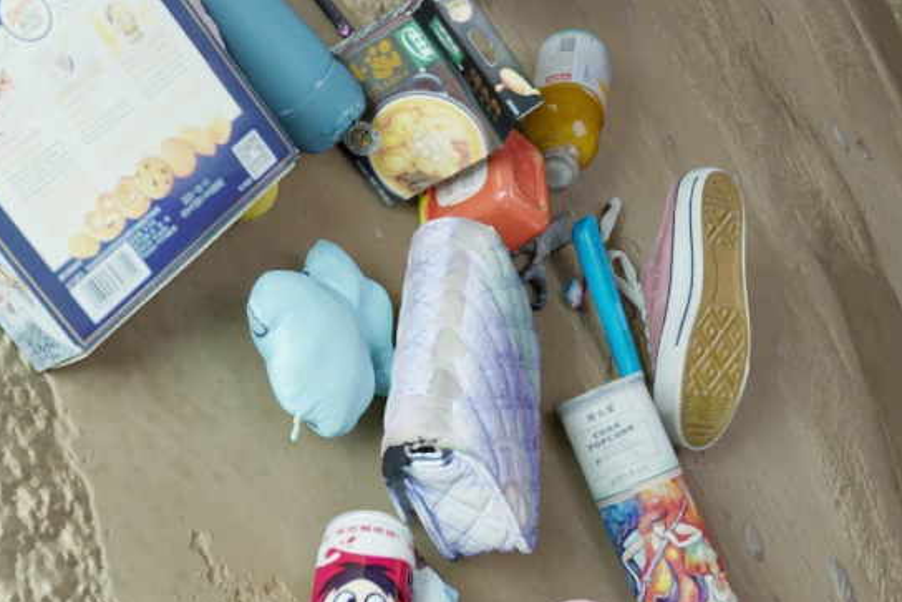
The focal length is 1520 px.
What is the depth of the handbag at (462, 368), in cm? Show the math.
Edge pixels: (467, 220), (458, 560)
Physical size ≈ 21.2 cm
Size in the image = √((467 − 458)² + (560 − 220)²) = 340 px
Depth = focal length × physical size ÷ size in the image = 1520 × 21.2 ÷ 340 = 94.8 cm
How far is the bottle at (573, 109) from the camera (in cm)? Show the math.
Edge pixels: (581, 30), (551, 190)
Physical size ≈ 14.0 cm
Size in the image = √((581 − 551)² + (190 − 30)²) = 163 px
Depth = focal length × physical size ÷ size in the image = 1520 × 14.0 ÷ 163 = 130.6 cm
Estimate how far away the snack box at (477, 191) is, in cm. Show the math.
Edge pixels: (421, 222), (533, 144)
Physical size ≈ 9.8 cm
Size in the image = √((533 − 421)² + (222 − 144)²) = 136 px
Depth = focal length × physical size ÷ size in the image = 1520 × 9.8 ÷ 136 = 109.5 cm
